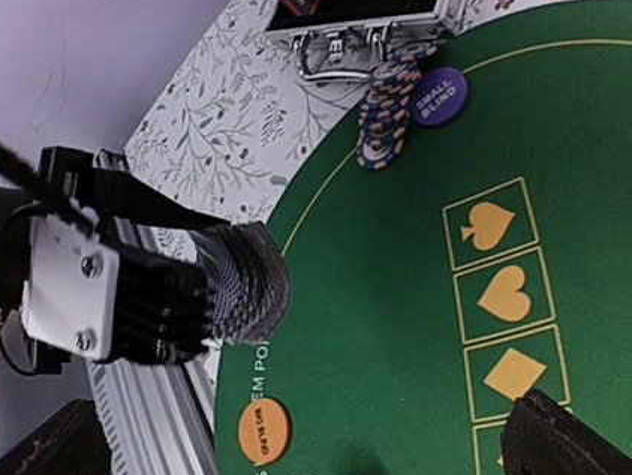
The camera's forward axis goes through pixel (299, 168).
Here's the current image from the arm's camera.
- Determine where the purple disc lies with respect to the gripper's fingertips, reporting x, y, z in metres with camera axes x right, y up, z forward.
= 0.098, 0.104, 0.252
